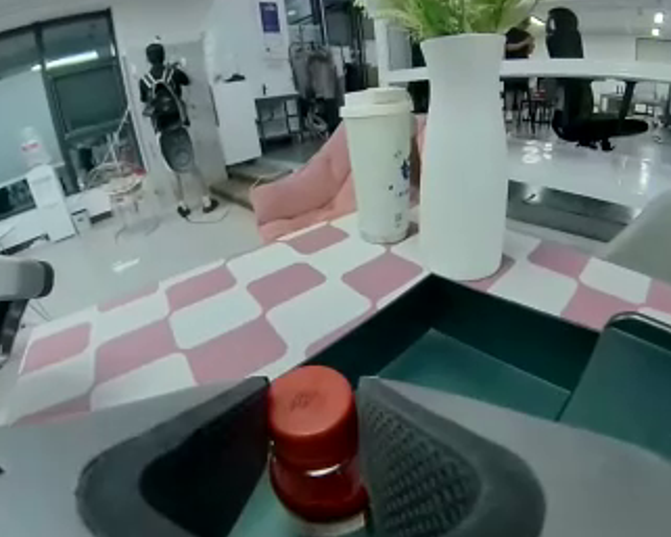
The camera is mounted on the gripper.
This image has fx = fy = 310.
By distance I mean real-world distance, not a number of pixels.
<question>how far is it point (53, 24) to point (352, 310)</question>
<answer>approx. 4.86 m</answer>
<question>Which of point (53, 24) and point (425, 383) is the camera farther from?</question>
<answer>point (53, 24)</answer>
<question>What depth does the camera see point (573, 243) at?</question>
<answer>approx. 1.30 m</answer>
